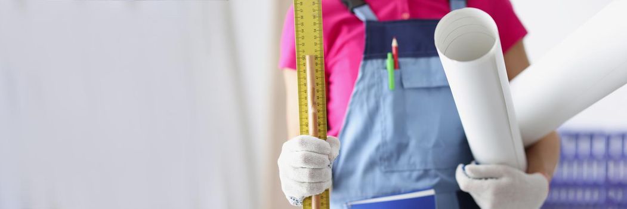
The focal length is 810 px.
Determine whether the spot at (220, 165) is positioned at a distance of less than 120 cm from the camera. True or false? False
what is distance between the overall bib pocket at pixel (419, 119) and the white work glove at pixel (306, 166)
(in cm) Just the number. 28
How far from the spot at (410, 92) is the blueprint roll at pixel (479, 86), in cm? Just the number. 26
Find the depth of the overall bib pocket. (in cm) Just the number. 140
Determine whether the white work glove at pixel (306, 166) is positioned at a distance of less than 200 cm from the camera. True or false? True
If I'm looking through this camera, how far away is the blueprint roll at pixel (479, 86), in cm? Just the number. 116
